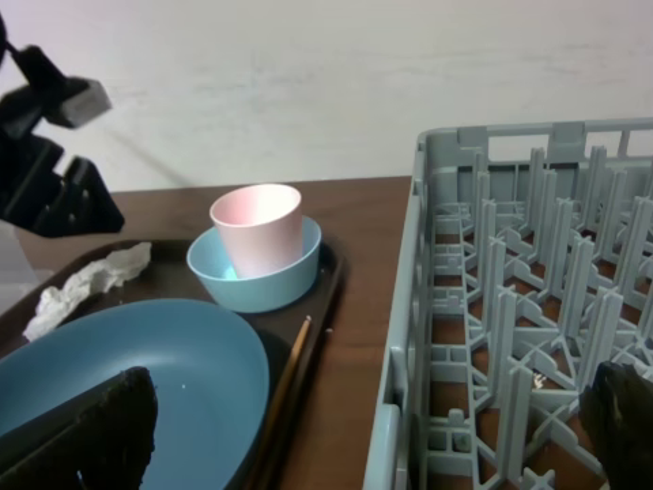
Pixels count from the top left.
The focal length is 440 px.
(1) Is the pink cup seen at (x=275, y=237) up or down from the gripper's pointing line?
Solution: down
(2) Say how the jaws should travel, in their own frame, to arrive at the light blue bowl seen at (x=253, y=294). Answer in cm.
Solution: 9.1 cm to the left, then 11.6 cm down, then 23.7 cm forward
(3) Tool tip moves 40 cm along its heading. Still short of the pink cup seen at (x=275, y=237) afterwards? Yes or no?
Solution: no
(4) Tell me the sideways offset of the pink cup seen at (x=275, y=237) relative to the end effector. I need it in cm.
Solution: 7.1 cm to the left
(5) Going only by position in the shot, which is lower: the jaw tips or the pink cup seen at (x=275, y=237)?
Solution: the jaw tips
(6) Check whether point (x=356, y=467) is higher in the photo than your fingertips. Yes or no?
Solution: no
